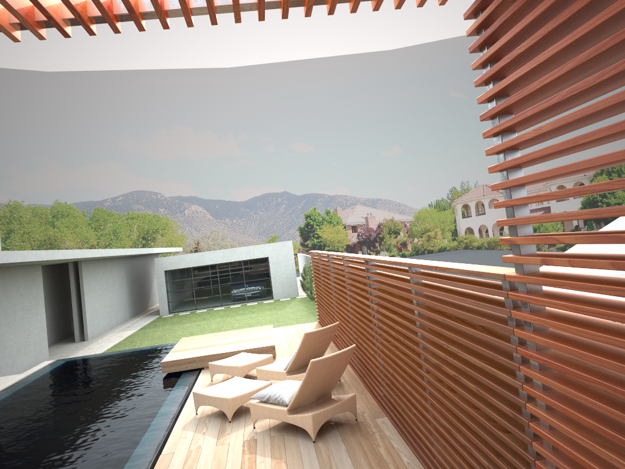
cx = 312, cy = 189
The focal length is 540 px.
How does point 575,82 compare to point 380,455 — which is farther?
point 380,455

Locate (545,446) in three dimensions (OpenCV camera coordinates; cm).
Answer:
(105, 115, 242)

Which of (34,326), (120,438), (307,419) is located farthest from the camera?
(34,326)

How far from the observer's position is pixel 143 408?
7542 millimetres

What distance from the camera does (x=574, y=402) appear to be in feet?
7.20

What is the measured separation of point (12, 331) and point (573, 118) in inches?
620

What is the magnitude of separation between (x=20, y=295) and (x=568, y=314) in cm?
1588

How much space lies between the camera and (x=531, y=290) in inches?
96.1

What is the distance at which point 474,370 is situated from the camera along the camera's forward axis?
10.3ft

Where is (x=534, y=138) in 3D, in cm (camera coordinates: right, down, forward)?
(91, -21, 221)

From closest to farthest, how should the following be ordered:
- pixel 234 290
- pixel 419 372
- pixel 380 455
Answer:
pixel 419 372, pixel 380 455, pixel 234 290

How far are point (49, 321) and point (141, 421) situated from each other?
15.6m

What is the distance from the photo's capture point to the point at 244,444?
18.4ft

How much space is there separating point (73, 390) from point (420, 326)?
736 cm

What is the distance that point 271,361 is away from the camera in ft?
27.9

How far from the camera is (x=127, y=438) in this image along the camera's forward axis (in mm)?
6336

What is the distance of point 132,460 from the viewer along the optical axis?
5.58 metres

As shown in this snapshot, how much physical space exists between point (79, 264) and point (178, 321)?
4809 mm

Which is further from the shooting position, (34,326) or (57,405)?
(34,326)

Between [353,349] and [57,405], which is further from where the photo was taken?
[57,405]

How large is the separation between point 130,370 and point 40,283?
307 inches

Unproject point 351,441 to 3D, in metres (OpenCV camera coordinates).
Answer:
(0.39, 2.49, 5.33)

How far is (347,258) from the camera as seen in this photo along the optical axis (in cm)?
797
